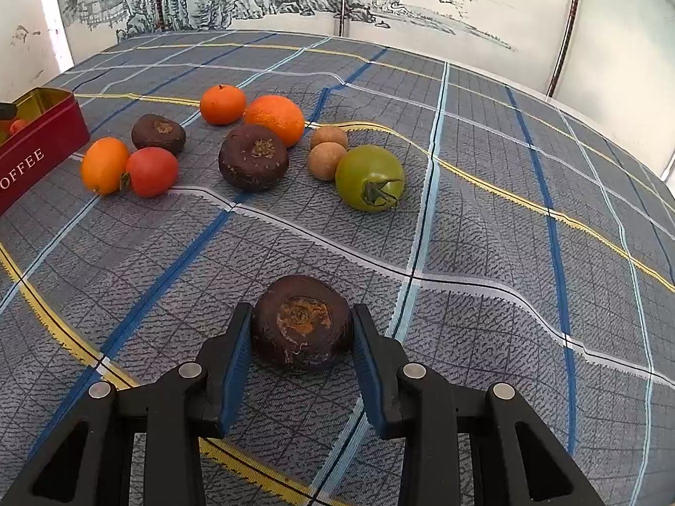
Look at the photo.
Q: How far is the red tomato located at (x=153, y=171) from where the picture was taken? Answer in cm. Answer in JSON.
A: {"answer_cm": 16.7}
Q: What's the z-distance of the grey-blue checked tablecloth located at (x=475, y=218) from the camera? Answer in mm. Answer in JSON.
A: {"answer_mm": 155}
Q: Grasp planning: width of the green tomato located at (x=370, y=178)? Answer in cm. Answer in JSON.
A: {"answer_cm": 3.8}
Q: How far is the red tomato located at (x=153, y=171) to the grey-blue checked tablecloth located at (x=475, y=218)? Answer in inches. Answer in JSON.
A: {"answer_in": 7.5}
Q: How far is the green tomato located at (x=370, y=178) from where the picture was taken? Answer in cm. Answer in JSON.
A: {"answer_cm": 15.4}
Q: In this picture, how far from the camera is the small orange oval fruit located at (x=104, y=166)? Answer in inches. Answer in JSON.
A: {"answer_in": 6.5}
